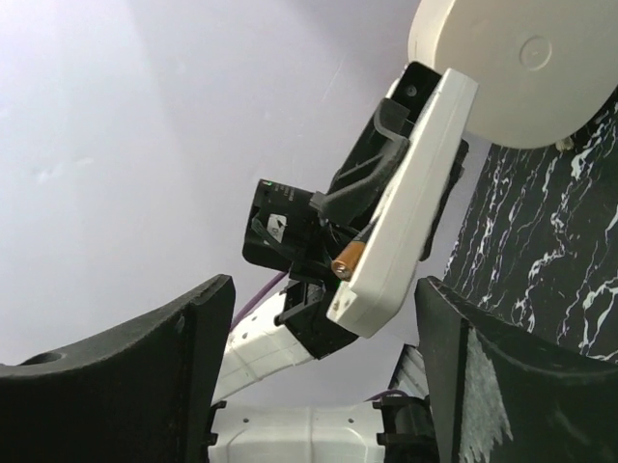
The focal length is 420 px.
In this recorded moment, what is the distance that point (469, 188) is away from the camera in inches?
30.89

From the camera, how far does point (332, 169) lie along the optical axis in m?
0.765

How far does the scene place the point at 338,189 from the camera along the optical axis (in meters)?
0.261

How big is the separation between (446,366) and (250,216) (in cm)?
26.6

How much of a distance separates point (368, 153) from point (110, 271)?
61.3cm

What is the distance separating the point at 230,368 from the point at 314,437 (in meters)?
0.132

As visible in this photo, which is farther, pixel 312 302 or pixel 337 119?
pixel 337 119

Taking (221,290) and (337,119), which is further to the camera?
(337,119)

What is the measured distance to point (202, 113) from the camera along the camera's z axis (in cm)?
73.6

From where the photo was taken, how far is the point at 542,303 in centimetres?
49.8

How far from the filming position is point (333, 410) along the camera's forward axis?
1.611 ft

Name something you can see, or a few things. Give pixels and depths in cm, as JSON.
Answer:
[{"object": "copper-orange battery", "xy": [350, 258], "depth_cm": 15.3}]

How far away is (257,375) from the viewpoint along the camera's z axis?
0.413 m

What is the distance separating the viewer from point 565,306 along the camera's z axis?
1.507 ft

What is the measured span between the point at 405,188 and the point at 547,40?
0.430 meters

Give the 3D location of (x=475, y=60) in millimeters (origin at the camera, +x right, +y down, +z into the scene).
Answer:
(195, -200, 474)

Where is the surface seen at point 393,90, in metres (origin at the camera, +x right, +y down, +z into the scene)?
(0.065, -0.108, 0.316)

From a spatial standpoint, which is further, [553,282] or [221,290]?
[553,282]
